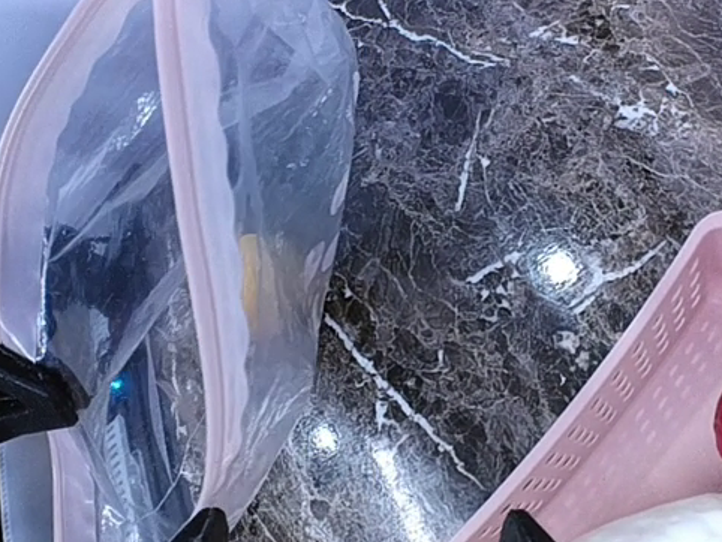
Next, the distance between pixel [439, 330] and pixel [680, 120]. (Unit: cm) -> I get 21.3 cm.
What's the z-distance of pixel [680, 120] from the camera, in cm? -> 27.8 cm, roughly.
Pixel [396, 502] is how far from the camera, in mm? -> Pixel [396, 502] sits about 302 mm away.
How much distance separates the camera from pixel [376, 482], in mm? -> Depth: 315 mm.
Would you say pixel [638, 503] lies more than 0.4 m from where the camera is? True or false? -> False
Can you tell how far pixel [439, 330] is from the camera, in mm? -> Estimated at 330 mm.
